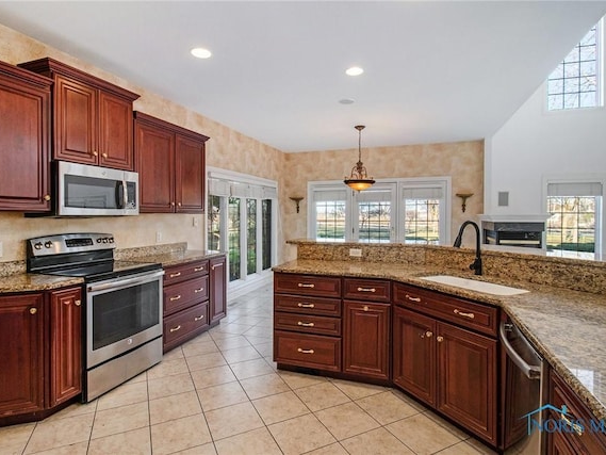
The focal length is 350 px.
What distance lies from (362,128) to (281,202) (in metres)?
2.51

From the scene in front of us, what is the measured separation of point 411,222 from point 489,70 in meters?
3.61

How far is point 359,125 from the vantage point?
5.15 metres

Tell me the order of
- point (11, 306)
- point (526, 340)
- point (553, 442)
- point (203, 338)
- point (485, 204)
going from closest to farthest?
point (553, 442), point (526, 340), point (11, 306), point (203, 338), point (485, 204)

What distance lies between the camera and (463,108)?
14.3 feet

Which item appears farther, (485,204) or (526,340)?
(485,204)

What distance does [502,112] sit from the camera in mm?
4531

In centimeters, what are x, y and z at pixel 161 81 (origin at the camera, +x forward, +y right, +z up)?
(350, -141, 145)

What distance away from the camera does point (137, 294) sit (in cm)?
286

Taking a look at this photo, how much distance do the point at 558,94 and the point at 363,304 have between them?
226 inches

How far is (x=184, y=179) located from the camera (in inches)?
154

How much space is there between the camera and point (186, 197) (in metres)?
3.95

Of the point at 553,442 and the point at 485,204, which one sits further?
the point at 485,204

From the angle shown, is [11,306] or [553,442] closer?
[553,442]

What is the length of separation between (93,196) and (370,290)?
2.29m

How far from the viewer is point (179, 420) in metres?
2.32

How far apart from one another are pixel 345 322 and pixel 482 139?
475 cm

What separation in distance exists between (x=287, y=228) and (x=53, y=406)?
5.27 meters

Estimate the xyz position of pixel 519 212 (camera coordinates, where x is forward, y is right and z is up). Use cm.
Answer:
(602, 364, 25)

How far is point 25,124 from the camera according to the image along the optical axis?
2.34 metres

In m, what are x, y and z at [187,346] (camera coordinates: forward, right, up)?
(3.60, -1.17, -1.21)

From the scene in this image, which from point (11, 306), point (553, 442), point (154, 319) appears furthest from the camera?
point (154, 319)

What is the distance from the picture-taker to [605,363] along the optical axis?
112cm
